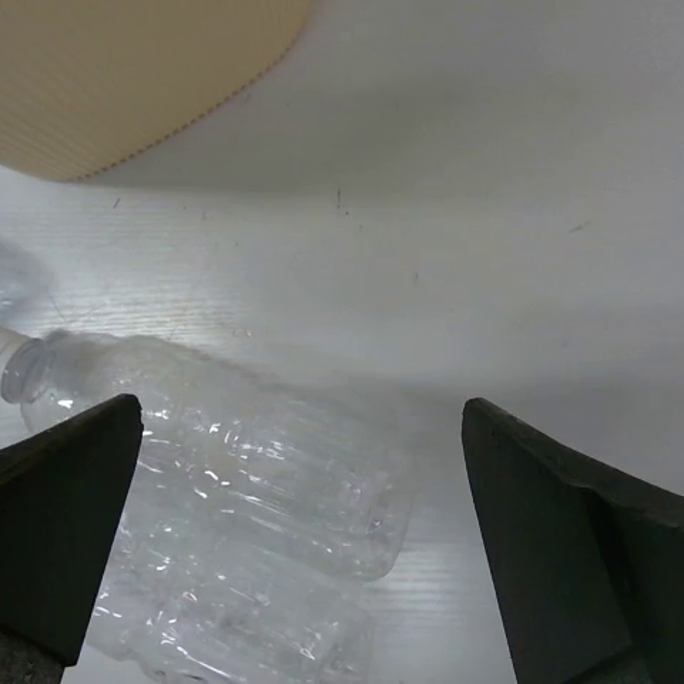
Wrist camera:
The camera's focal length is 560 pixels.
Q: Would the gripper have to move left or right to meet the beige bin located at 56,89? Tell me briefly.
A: Left.
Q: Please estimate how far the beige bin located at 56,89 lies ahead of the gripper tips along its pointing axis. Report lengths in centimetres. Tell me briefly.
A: That'd be 13 cm.
